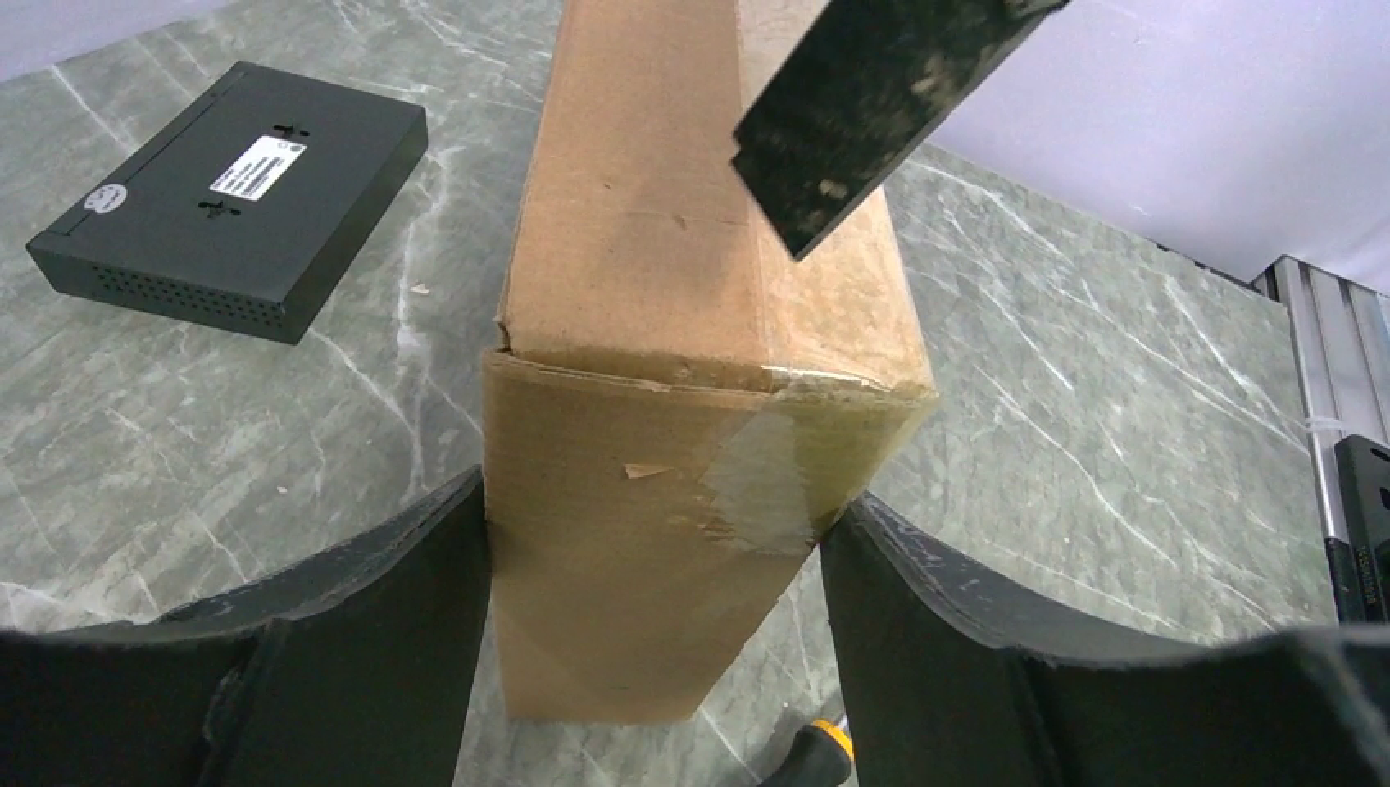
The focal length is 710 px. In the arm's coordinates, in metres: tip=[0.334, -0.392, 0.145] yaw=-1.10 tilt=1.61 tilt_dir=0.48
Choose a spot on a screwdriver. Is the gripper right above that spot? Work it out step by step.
Screwdriver: at (831, 755)
Going straight down, the gripper lands at: (664, 481)
Gap right in the picture ≈ 0.072 m
Gap up in the picture ≈ -0.022 m
Picture right, in the arm's axes = (cos(yaw), sin(yaw)) = (cos(-1.10), sin(-1.10)) = (0.454, -0.891)
Picture up, in the arm's axes = (-sin(yaw), cos(yaw)) = (0.891, 0.454)
Move = gap right × picture right + gap up × picture up = 0.072 × (0.454, -0.891) + (-0.022) × (0.891, 0.454) = (0.013, -0.074) m
Target = tip + move = (0.334, -0.392) + (0.013, -0.074) = (0.347, -0.466) m
Length of the move = √(0.013² + (-0.074)²) = 0.075 m
Lined up (within 0.02 m)? 0.075 ≥ 0.02, so no
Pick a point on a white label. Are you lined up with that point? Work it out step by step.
White label: at (248, 179)
Going straight down, the gripper lands at: (664, 481)
Gap right in the picture ≈ -0.186 m
Gap up in the picture ≈ 0.198 m
Picture right, in the arm's axes = (cos(yaw), sin(yaw)) = (cos(-1.10), sin(-1.10)) = (0.454, -0.891)
Picture up, in the arm's axes = (-sin(yaw), cos(yaw)) = (0.891, 0.454)
Move = gap right × picture right + gap up × picture up = -0.186 × (0.454, -0.891) + 0.198 × (0.891, 0.454) = (0.092, 0.256) m
Target = tip + move = (0.334, -0.392) + (0.092, 0.256) = (0.426, -0.136) m
Length of the move = √(0.092² + 0.256²) = 0.272 m
Lined up (within 0.02 m)? 0.272 ≥ 0.02, so no
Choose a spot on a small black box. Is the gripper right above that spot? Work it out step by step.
Small black box: at (215, 236)
Going straight down, the gripper lands at: (664, 481)
Gap right in the picture ≈ -0.184 m
Gap up in the picture ≈ 0.159 m
Picture right, in the arm's axes = (cos(yaw), sin(yaw)) = (cos(-1.10), sin(-1.10)) = (0.454, -0.891)
Picture up, in the arm's axes = (-sin(yaw), cos(yaw)) = (0.891, 0.454)
Move = gap right × picture right + gap up × picture up = -0.184 × (0.454, -0.891) + 0.159 × (0.891, 0.454) = (0.058, 0.236) m
Target = tip + move = (0.334, -0.392) + (0.058, 0.236) = (0.392, -0.156) m
Length of the move = √(0.058² + 0.236²) = 0.243 m
Lined up (within 0.02 m)? 0.243 ≥ 0.02, so no
